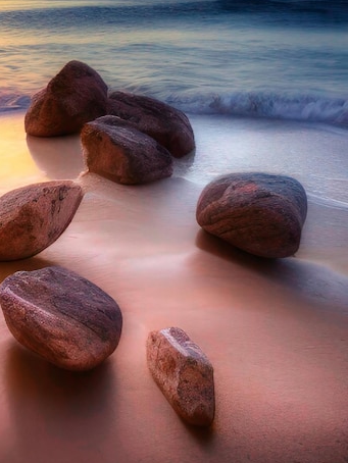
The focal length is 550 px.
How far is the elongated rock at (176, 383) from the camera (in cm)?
197.1
